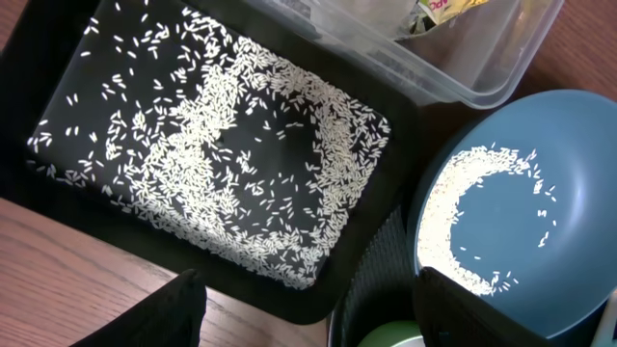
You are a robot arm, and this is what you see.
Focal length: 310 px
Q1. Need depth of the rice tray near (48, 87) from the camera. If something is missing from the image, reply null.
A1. The rice tray near (48, 87) lies at roughly 0.23 m from the camera.

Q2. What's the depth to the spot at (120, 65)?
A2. The spot at (120, 65) has a depth from the camera of 0.24 m.

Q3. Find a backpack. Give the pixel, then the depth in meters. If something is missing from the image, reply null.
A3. null

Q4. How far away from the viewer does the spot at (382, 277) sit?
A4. The camera is separated from the spot at (382, 277) by 0.28 m.

